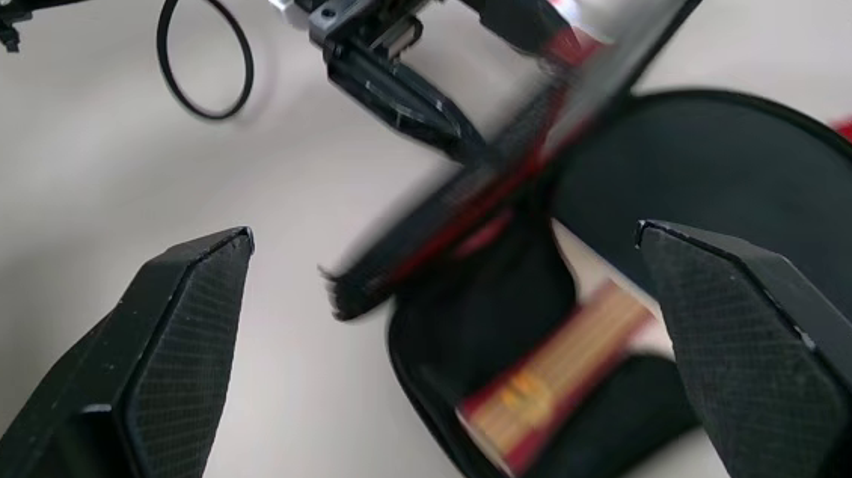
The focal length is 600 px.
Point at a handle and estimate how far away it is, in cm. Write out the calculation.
Pixel: (570, 364)
Endpoints: (481, 449), (636, 294)
Apparent span = sqrt((636 - 481)**2 + (449 - 294)**2) = 219 px
Actual span ~ 10.1 cm
Depth = focal length * actual span / apparent span = 600 * 10.1 / 219 = 27.7 cm
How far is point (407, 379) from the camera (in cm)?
26.6
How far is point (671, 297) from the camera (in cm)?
9.7
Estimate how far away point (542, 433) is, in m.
0.246
